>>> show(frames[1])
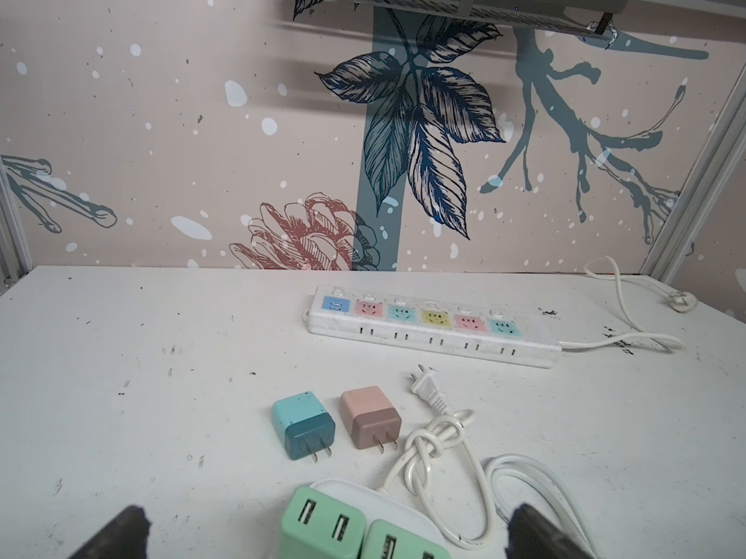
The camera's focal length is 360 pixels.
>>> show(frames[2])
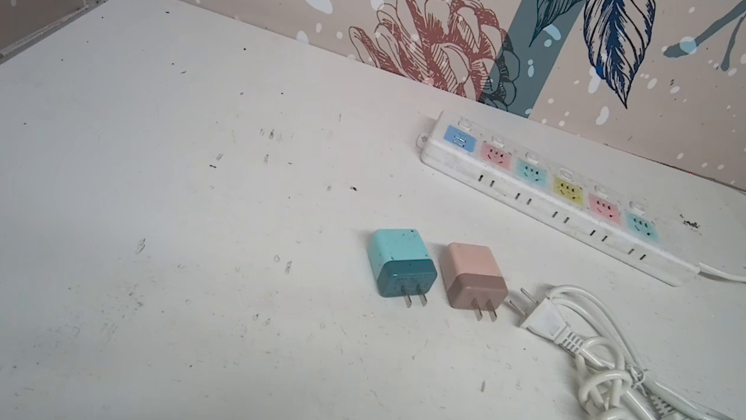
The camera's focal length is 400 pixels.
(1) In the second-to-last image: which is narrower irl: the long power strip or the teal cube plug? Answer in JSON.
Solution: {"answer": "teal cube plug"}
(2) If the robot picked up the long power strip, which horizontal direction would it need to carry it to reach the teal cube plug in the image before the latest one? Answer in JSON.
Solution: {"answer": "left"}
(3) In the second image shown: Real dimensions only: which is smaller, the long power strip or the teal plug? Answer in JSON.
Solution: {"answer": "teal plug"}
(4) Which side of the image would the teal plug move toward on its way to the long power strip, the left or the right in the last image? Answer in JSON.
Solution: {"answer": "right"}
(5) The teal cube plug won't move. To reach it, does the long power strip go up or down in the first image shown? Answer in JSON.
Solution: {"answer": "down"}
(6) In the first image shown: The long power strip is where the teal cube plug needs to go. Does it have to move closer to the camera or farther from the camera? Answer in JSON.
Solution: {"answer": "farther"}
